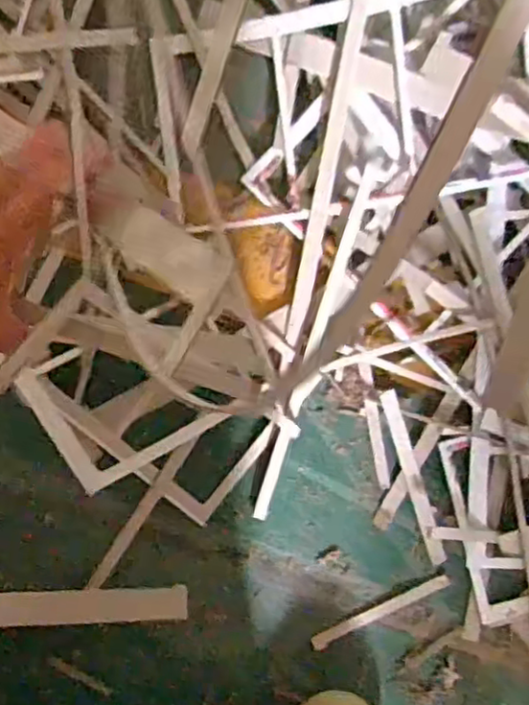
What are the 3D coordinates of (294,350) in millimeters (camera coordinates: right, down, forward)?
(24, 5, 576)

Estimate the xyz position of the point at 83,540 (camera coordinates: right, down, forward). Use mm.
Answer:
(-148, 155, 525)

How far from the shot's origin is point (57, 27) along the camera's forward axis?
1.918 ft

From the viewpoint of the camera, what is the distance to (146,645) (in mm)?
520

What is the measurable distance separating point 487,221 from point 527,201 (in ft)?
0.107

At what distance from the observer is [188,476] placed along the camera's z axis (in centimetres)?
54.7

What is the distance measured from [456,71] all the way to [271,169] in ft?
0.525

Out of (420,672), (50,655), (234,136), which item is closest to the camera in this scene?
(50,655)

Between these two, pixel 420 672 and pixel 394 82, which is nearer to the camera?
pixel 420 672

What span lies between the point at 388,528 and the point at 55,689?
306 millimetres

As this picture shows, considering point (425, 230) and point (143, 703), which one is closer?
point (143, 703)

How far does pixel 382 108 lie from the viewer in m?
0.619

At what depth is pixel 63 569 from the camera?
1.689ft

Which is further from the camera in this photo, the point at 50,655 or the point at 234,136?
the point at 234,136

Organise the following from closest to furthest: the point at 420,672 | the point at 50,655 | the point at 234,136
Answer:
the point at 50,655 < the point at 420,672 < the point at 234,136

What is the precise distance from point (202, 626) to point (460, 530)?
9.16 inches

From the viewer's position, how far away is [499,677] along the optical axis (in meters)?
0.551

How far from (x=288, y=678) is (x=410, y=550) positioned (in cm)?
15.1

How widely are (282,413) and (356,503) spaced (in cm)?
10.2

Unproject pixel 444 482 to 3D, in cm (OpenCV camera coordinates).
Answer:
(15.4, 11.6, 57.8)

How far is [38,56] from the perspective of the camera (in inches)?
22.51

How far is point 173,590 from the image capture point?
53.3cm

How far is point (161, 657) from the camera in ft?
1.701
